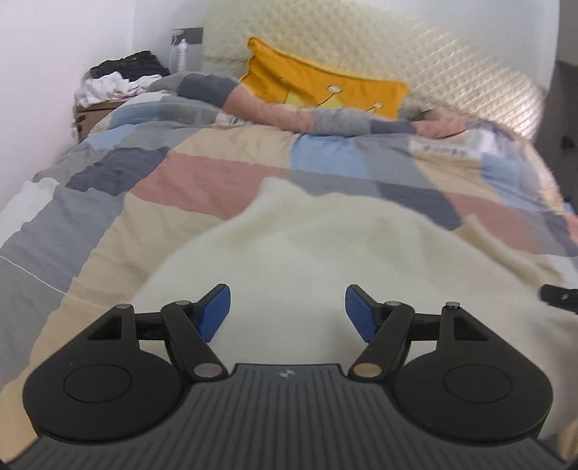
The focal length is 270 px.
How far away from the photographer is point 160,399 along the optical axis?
0.150 ft

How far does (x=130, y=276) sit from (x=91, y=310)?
0.190 ft

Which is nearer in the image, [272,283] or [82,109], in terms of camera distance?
[272,283]

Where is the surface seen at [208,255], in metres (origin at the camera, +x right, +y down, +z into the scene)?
(-0.074, 0.027, 0.238)

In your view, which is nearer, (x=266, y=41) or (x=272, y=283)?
(x=272, y=283)

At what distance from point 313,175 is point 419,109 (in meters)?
0.85

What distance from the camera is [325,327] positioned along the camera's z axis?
20.7 centimetres

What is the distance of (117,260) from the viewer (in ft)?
0.84

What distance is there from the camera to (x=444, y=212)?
1.508 ft

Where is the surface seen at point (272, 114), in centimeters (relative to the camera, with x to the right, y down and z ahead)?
(-4.7, -29.0, 66.1)

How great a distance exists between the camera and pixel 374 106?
860mm

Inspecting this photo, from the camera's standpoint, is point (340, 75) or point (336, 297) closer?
point (336, 297)

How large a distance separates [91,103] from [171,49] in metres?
0.51

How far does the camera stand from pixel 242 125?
0.64m

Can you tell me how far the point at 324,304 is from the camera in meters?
0.22

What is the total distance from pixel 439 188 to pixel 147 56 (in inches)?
54.68

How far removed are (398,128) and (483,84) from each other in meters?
0.72

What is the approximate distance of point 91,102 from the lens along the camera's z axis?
0.76 meters

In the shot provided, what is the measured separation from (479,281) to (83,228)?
49.4 centimetres

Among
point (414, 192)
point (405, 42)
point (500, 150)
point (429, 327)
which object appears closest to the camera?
point (429, 327)

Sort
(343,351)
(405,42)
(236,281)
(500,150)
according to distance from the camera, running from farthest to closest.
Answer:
(405,42) → (500,150) → (236,281) → (343,351)

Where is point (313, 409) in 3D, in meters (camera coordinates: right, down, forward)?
(0.005, 0.038, 0.047)

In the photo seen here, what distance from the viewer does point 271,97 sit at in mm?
847
